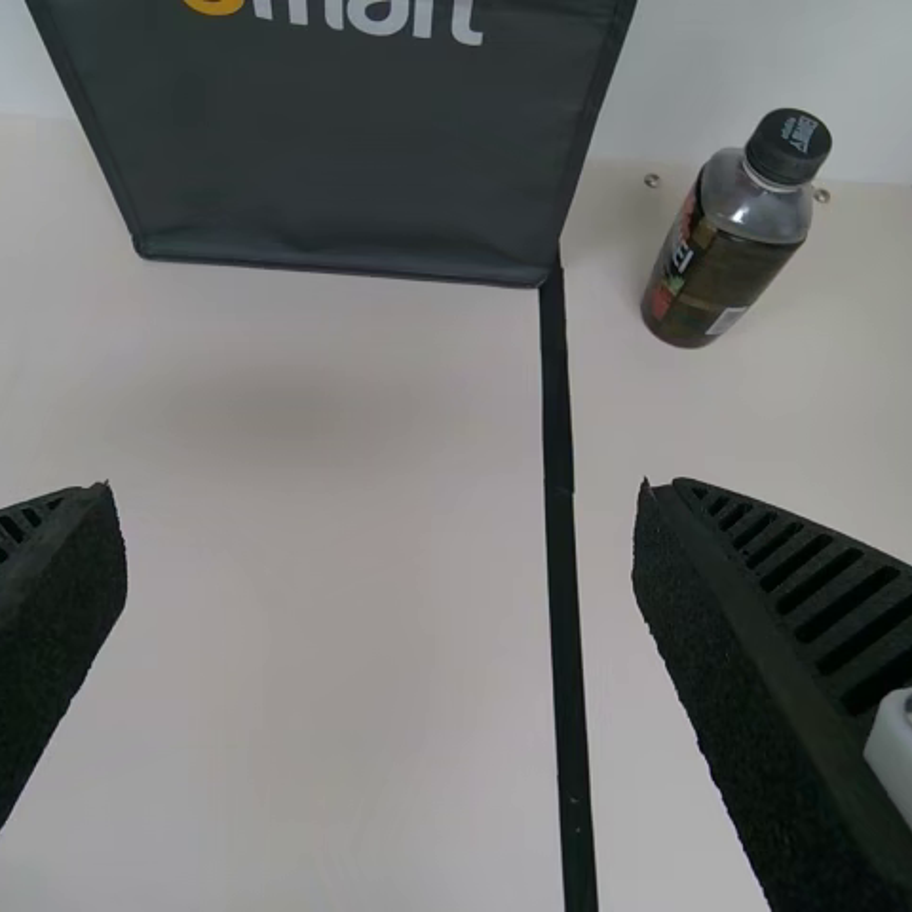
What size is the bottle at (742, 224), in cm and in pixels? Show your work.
Physical span ≈ 16.5 cm
Edge pixels: (681, 346), (800, 110)
Apparent span = √((800 − 681)² + (346 − 110)²) = 264 px
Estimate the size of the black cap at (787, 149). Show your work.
Physical span ≈ 3.9 cm
Edge pixels: (767, 179), (810, 115)
Apparent span = √((810 − 767)² + (179 − 115)²) = 77 px
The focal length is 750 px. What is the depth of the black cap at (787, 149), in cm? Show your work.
Depth = focal length × physical span ÷ apparent span = 750 × 3.9 ÷ 77 = 38.0 cm
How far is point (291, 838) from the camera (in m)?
0.38
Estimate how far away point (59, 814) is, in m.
0.38
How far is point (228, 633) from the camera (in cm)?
42.2
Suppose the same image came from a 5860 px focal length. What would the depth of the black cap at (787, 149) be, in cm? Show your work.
Depth = focal length × physical span ÷ apparent span = 5860 × 3.9 ÷ 77 = 296.8 cm
